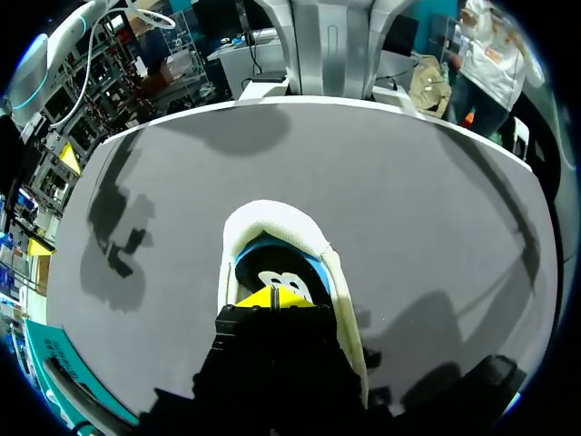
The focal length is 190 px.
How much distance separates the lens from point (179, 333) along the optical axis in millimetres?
169

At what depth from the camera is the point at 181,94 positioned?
199.3 centimetres

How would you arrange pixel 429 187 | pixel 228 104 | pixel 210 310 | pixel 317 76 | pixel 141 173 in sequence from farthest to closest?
pixel 317 76, pixel 228 104, pixel 141 173, pixel 429 187, pixel 210 310

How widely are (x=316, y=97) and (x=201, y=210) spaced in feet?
0.994

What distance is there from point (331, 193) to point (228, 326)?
0.186 meters

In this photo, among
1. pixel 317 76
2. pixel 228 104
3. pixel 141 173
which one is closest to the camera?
pixel 141 173

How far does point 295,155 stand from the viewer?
0.254 m

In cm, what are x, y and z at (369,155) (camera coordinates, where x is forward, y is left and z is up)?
(24.1, -11.8, 8.6)

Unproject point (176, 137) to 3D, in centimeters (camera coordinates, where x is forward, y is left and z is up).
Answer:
(32.4, 22.0, 16.3)

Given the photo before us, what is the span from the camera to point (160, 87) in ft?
7.593

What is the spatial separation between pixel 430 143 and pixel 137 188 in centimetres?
53.2

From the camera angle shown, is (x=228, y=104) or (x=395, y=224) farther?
(x=228, y=104)

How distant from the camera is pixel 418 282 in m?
0.162

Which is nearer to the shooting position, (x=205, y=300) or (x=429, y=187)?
(x=205, y=300)

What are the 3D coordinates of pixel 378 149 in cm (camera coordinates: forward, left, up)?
(24.6, -13.7, 9.9)

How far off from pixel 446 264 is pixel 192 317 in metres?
0.301

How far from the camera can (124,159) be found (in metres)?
0.337

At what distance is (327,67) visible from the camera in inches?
17.38

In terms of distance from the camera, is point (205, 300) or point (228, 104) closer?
point (205, 300)

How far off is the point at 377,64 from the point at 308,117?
0.490m

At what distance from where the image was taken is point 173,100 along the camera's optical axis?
1836 millimetres

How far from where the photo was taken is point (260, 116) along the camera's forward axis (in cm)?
30.8

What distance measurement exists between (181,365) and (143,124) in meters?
0.600
